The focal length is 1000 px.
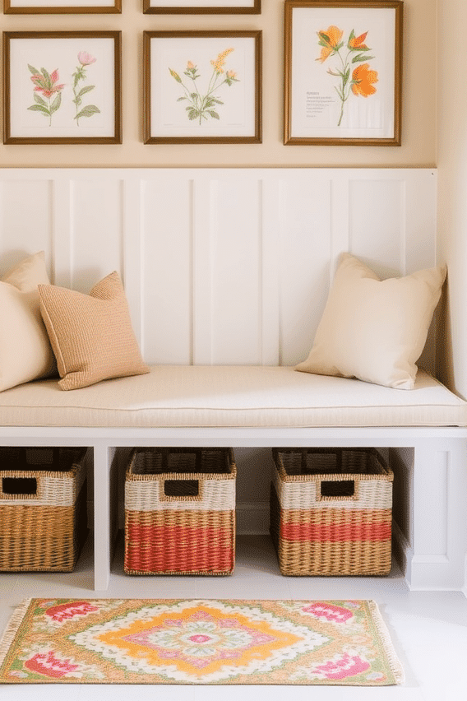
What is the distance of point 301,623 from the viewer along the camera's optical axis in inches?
111

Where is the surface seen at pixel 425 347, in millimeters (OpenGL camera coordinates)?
(675, 13, -3561)

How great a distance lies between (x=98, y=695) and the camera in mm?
2424

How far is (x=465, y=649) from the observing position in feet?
8.99

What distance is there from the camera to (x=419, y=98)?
3.49 metres

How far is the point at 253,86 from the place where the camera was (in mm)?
3444

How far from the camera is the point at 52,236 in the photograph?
3.49m

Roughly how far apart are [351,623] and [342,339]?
0.92 metres

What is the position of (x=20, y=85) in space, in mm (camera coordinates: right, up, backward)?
(-749, 928, -3418)

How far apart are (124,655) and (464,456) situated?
3.80 feet

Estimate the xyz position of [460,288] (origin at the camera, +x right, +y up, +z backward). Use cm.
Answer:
(72, 20, -319)

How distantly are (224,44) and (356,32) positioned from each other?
464 millimetres

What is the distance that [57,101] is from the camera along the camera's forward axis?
343 cm

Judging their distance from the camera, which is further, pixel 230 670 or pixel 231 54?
pixel 231 54

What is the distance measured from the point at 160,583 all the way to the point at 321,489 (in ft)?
1.88

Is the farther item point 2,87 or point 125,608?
point 2,87

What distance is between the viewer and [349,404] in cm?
303

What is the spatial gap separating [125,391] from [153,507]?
0.36m

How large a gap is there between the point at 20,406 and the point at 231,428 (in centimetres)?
63

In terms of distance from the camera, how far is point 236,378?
3.34 meters
